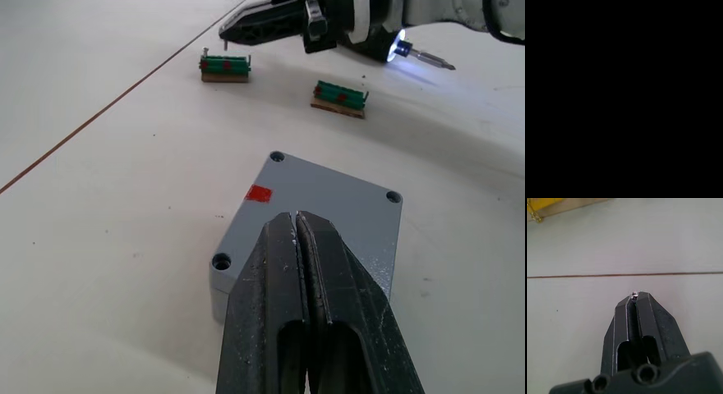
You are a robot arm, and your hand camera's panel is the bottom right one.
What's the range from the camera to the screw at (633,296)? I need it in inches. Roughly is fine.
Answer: about 4 in
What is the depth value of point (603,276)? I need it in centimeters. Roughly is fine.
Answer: about 15 cm
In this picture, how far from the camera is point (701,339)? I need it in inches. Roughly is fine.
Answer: about 4 in
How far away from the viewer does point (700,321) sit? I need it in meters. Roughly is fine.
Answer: about 0.10 m
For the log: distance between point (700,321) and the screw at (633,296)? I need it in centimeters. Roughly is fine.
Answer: about 4 cm
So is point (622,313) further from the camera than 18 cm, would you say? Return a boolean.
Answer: false
